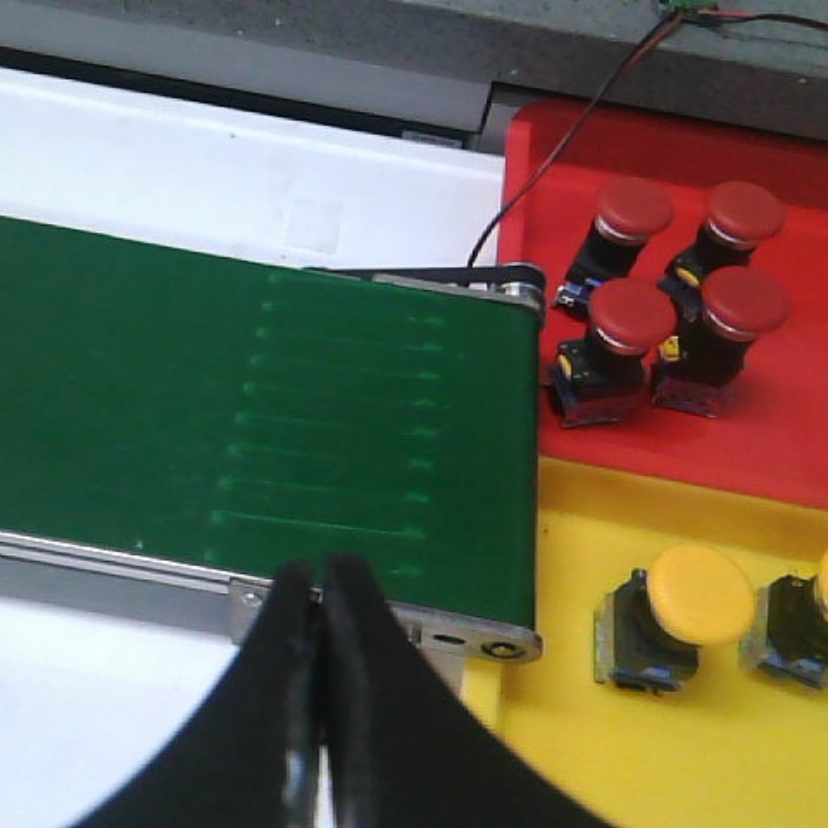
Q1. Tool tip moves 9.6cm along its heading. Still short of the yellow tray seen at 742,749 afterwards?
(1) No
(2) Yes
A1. 2

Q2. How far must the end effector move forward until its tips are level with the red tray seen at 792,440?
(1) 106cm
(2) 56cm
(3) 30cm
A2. 3

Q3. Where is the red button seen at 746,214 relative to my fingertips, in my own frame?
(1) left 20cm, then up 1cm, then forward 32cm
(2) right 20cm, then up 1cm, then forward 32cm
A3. 2

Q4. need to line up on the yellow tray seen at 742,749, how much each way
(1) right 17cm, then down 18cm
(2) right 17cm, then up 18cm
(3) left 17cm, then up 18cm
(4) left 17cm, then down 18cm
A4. 1

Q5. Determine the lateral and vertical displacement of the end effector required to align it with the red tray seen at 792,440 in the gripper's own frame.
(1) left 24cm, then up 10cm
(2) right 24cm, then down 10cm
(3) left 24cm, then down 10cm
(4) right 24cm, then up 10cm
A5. 2

